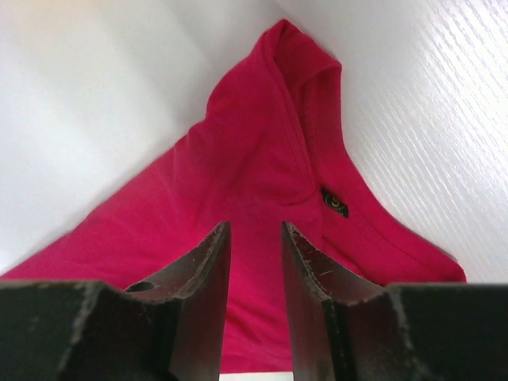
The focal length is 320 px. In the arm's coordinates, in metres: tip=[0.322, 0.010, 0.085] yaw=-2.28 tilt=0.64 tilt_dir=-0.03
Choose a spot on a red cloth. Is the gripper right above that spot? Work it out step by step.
Red cloth: at (252, 167)
Going straight down, the gripper lands at: (298, 180)
Error right in the image: about -0.030 m
Error up in the image: about 0.006 m
Image right, in the arm's axes = (cos(yaw), sin(yaw)) = (cos(-2.28), sin(-2.28)) = (-0.651, -0.759)
Image up, in the arm's axes = (-sin(yaw), cos(yaw)) = (0.759, -0.651)
Move = error right * image right + error up * image up = -0.030 * (-0.651, -0.759) + 0.006 * (0.759, -0.651) = (0.024, 0.019) m
Goal = tip + move = (0.322, 0.010) + (0.024, 0.019) = (0.346, 0.029) m
Length of the move = sqrt(0.024^2 + 0.019^2) = 0.031 m
Lined up (within 0.02 m)? 0.031 >= 0.02, so no
